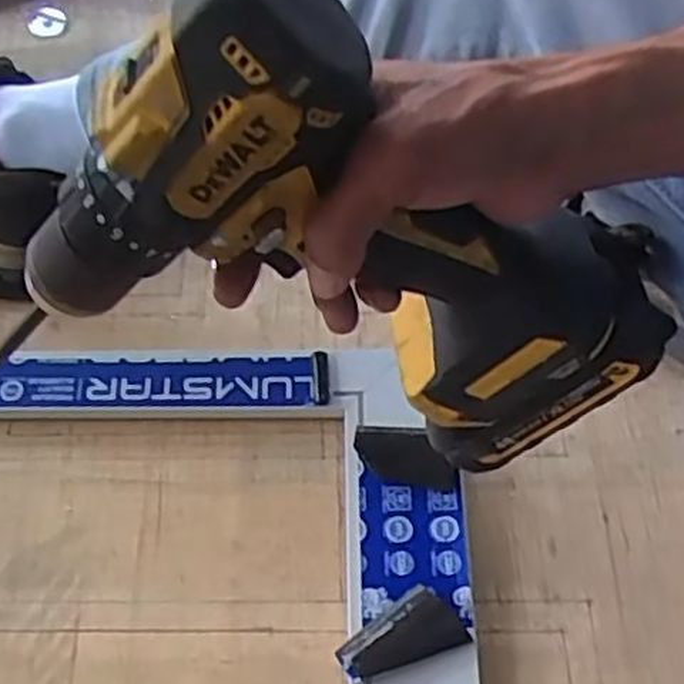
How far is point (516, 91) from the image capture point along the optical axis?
0.284 metres

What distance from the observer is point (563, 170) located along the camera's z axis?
302mm

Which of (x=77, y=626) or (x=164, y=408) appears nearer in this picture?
(x=77, y=626)

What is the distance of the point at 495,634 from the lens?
0.543 m

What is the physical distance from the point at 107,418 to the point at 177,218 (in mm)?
362

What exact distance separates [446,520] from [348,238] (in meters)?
0.314

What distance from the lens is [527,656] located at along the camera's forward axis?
0.536 meters

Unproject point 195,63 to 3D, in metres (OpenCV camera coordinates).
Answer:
(-0.042, -0.079, 0.250)

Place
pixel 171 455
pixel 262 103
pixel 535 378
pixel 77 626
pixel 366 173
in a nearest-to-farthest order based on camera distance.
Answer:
pixel 262 103
pixel 366 173
pixel 535 378
pixel 77 626
pixel 171 455

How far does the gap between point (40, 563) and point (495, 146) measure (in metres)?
0.425

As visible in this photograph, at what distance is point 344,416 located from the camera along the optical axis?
601mm

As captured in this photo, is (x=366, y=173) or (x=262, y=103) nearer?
(x=262, y=103)

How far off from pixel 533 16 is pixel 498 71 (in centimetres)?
10.2

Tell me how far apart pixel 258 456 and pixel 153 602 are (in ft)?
0.396

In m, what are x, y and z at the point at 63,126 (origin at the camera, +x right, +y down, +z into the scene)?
(-0.190, -0.146, 0.594)

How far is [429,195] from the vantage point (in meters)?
0.287

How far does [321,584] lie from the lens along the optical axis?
1.830ft

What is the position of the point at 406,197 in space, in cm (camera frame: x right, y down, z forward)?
(2.1, -4.6, 28.4)

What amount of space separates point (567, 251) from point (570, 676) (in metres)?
0.306

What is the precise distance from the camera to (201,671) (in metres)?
0.526

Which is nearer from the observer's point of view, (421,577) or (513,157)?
(513,157)

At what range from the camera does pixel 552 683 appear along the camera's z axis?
52.8 centimetres

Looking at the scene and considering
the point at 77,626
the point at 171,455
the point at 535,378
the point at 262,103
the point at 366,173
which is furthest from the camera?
the point at 171,455
